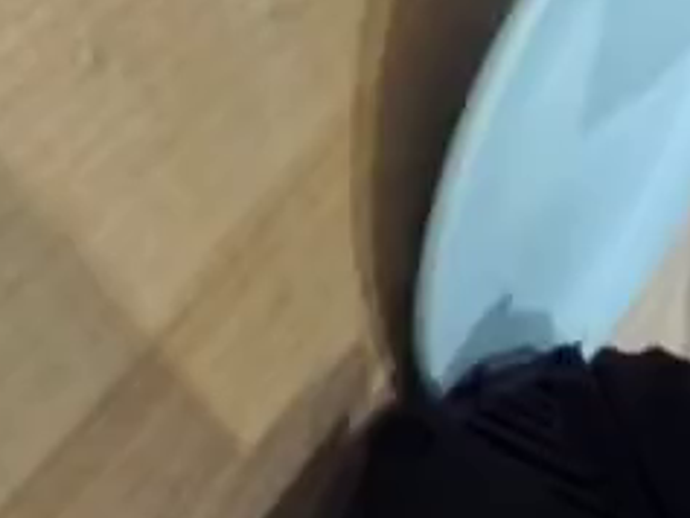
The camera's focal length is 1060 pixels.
<question>Is the plate near 612,80 or the spot at pixel 135,59 the nearer one?</question>
<answer>the spot at pixel 135,59</answer>
<question>Is the spot at pixel 310,516 or the spot at pixel 662,286 the nearer one?</question>
<answer>the spot at pixel 310,516</answer>
<question>Is the spot at pixel 525,222 or the spot at pixel 397,21 the nearer one?</question>
<answer>the spot at pixel 397,21</answer>
<question>does the spot at pixel 377,289 sit further than 7 cm away from the lens
Return a boolean.</question>
<answer>true</answer>
<question>Estimate, in the real 3D scene, the distance from the plate near 612,80 to the spot at pixel 662,286.</question>
<answer>~20.1 cm</answer>
<question>Can you tell how far the spot at pixel 420,42 is from the camera?</question>
<answer>~15.5 cm</answer>
